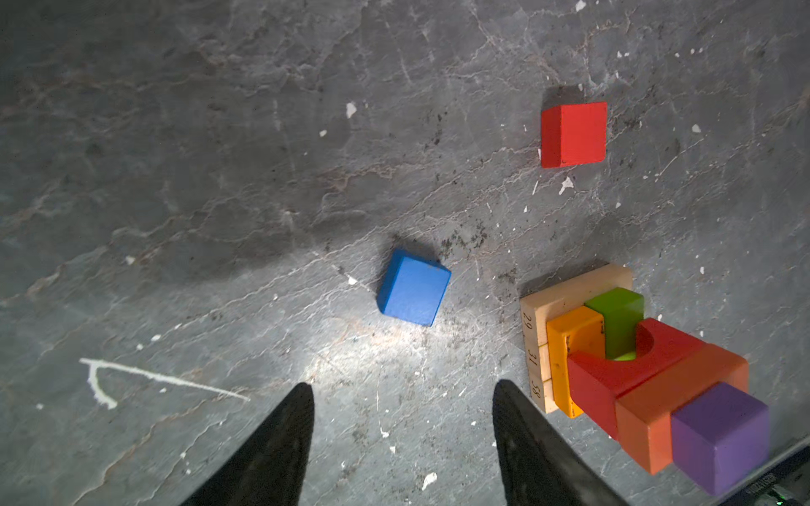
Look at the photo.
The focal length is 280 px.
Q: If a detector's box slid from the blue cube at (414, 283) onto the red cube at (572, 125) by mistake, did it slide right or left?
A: right
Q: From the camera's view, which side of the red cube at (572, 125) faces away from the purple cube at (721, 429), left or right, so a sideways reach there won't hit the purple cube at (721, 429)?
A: left
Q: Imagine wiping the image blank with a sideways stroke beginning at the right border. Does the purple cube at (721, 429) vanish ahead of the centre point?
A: yes
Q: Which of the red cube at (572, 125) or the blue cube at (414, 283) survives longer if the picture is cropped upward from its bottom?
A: the red cube
